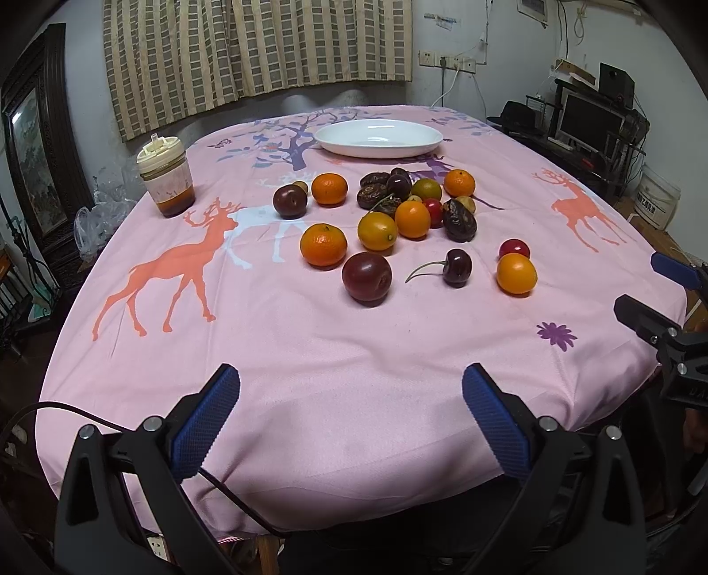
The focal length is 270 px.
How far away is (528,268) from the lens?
0.20 meters

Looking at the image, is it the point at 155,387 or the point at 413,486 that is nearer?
the point at 413,486

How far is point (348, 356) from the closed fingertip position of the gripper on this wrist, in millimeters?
43

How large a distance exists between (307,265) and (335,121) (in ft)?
1.89

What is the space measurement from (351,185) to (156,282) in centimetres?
28.4

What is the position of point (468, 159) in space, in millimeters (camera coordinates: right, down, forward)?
(223, -248, 435)

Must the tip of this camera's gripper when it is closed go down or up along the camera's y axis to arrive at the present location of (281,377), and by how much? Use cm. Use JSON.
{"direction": "down", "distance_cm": 1.9}

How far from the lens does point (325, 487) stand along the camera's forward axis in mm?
115

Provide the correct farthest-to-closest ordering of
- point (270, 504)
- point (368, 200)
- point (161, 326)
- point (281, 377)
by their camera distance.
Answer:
point (368, 200), point (161, 326), point (281, 377), point (270, 504)

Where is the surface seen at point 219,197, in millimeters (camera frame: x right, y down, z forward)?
(-205, -148, 373)

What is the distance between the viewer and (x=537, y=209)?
12.35 inches

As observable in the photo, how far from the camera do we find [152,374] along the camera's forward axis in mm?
174

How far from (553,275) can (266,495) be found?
30.5cm

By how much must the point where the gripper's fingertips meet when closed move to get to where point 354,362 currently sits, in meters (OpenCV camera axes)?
(0.003, 0.009, 0.033)

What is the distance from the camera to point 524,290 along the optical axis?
0.20 m

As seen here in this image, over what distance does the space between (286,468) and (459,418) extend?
9.8 centimetres

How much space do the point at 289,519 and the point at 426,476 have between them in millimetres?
81

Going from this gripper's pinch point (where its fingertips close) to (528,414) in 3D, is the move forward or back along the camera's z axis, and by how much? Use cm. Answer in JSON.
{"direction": "back", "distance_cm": 6.2}

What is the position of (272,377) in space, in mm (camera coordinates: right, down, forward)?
(-49, 55, 162)

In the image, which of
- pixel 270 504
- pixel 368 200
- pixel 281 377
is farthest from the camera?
pixel 368 200

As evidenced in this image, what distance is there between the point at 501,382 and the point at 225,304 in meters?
0.22

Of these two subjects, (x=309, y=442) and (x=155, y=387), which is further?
(x=155, y=387)

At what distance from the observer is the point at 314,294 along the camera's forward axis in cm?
22.7

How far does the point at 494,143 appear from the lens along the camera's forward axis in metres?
0.51

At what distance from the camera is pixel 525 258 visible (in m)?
0.20

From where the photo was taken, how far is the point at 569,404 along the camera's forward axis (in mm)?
125

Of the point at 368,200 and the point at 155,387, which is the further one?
the point at 368,200
